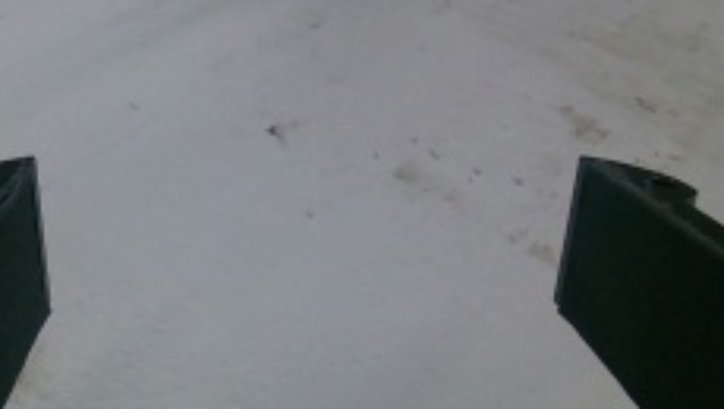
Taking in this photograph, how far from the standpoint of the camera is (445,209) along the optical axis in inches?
9.33

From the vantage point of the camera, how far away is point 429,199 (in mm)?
240

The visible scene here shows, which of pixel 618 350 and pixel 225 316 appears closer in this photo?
pixel 618 350

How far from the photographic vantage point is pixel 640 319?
3.73 inches

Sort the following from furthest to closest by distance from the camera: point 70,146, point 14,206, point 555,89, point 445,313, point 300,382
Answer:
point 555,89 → point 70,146 → point 445,313 → point 300,382 → point 14,206

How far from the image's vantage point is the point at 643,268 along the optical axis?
0.310 feet

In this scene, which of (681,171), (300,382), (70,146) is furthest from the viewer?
(681,171)

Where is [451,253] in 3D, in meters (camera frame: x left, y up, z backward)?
(-0.027, -0.015, -0.224)

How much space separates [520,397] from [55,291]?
0.136 metres

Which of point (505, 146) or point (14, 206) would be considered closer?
point (14, 206)

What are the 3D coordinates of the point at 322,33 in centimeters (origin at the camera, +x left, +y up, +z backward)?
(1.9, 7.7, -30.7)

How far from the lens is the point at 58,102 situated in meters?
0.257

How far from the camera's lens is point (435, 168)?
0.823 ft

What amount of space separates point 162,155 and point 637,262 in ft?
0.601

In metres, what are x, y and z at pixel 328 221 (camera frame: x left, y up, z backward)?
(0.012, -0.006, -0.227)

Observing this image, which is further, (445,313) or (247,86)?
(247,86)

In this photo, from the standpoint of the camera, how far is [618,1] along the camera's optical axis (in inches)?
13.62

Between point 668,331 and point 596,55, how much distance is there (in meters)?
0.244

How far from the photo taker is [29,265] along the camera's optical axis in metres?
0.091

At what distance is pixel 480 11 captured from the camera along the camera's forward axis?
331 mm

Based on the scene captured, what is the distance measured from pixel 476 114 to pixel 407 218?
0.065 metres

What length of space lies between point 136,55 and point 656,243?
0.244 m
